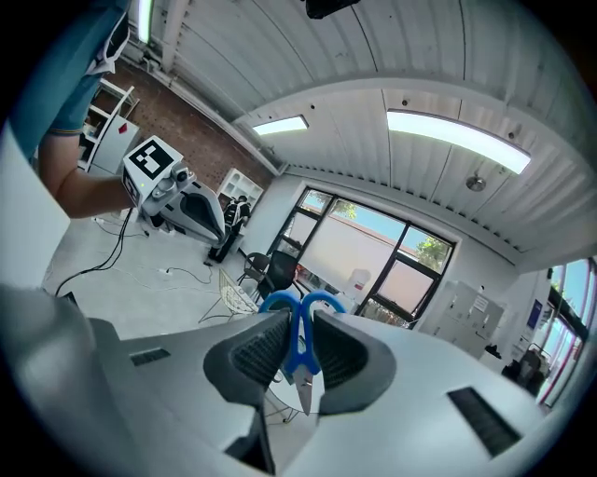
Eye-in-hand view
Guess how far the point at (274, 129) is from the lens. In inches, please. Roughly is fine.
83 in.

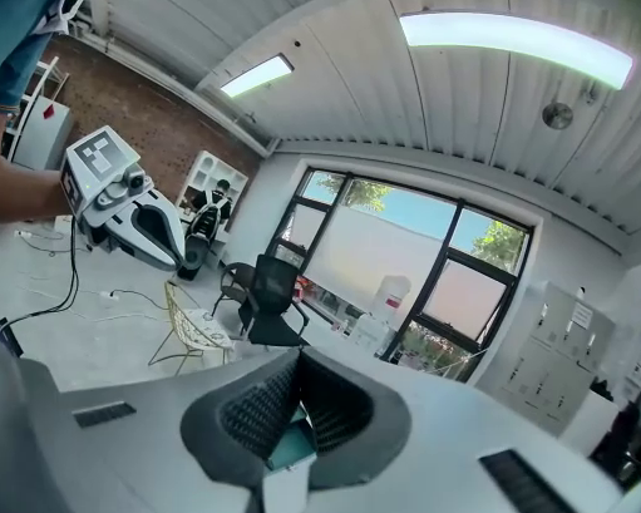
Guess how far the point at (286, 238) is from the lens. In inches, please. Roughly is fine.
154 in.

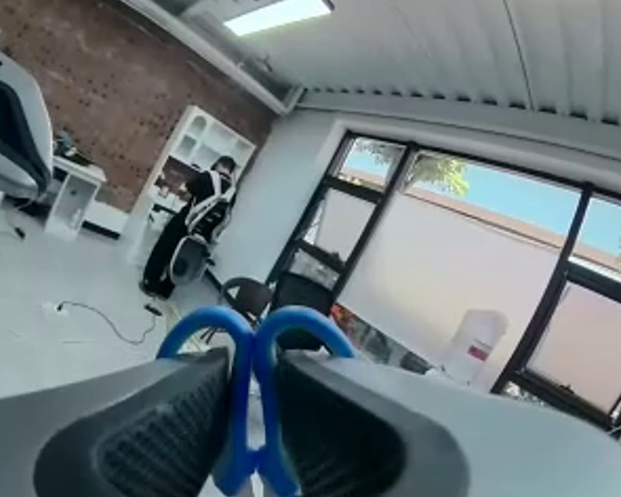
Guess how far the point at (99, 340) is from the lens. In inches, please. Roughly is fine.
79 in.

